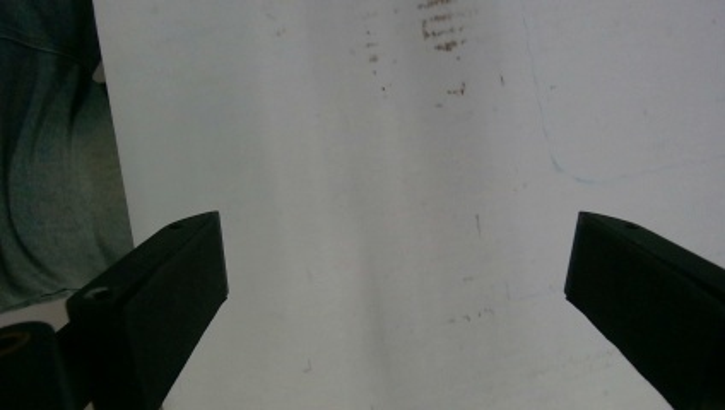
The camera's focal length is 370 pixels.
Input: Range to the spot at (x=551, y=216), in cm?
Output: 27.3 cm
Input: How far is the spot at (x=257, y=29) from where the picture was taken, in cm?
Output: 26.0 cm
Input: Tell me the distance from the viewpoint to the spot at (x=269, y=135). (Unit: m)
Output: 0.260 m
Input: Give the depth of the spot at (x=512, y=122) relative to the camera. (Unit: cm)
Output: 27.2 cm
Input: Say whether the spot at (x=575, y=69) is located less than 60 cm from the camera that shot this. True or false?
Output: True
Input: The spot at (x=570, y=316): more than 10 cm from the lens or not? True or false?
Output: True
